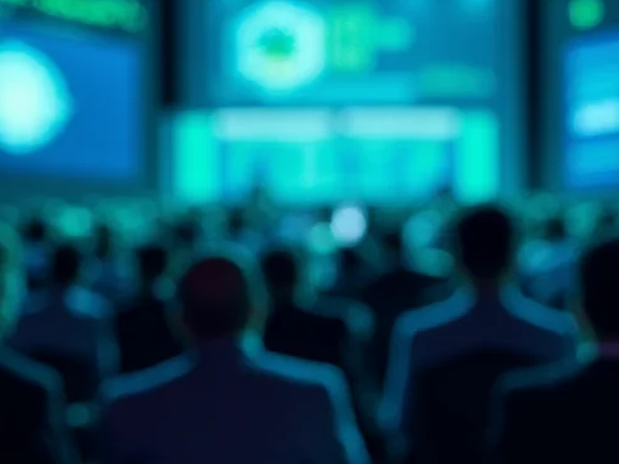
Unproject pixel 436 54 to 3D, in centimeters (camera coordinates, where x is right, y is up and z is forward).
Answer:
(185, 259, 1618)

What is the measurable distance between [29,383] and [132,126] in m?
14.1

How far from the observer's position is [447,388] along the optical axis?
305 cm

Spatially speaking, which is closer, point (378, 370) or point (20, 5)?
point (378, 370)

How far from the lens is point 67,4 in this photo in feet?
48.9

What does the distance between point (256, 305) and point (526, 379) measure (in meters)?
0.72

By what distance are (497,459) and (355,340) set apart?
7.35 feet

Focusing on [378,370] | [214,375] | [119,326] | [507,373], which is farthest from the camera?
[378,370]

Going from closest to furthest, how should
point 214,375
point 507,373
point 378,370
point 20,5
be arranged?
point 214,375 < point 507,373 < point 378,370 < point 20,5

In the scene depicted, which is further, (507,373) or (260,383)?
(507,373)

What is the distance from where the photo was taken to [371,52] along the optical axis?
53.0 feet

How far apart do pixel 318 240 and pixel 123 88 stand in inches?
168

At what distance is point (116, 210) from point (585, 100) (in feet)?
22.0

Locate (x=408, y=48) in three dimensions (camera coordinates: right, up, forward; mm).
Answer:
(1446, 2681, 16161)

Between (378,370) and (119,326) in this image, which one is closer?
(119,326)

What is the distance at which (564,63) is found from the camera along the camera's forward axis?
15.7 meters

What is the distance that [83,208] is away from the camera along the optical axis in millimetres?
15259

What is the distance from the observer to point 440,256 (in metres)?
8.53

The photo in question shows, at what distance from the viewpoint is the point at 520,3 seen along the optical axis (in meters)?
16.3

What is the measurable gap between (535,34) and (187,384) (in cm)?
1505

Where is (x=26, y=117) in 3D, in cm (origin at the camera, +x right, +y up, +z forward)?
(-355, 144, 1410)

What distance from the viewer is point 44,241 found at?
7146mm

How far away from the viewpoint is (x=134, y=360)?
162 inches
